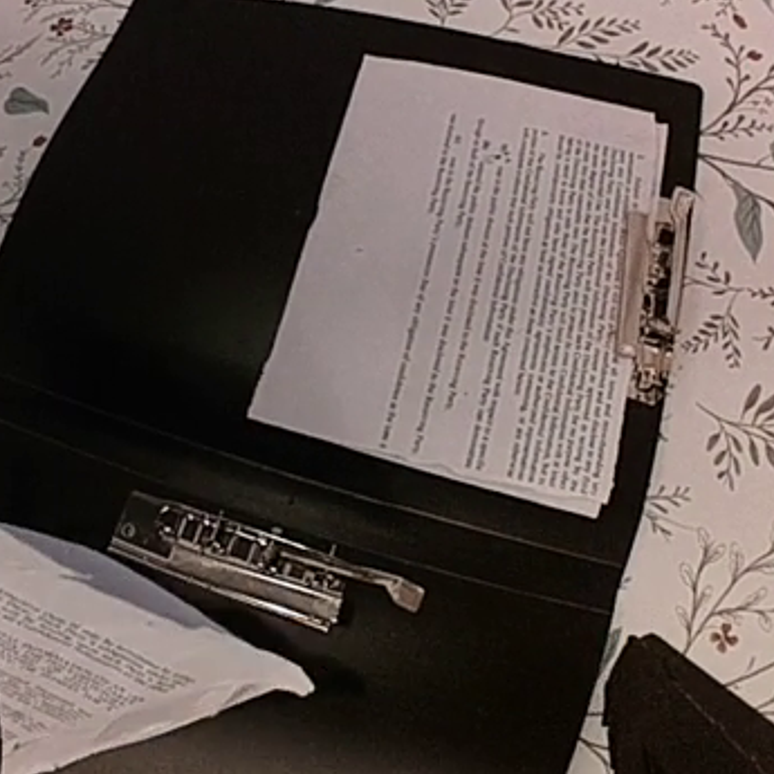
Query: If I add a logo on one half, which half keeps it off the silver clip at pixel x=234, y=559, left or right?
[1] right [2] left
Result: [1] right
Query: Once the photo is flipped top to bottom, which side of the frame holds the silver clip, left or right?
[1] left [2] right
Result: [1] left
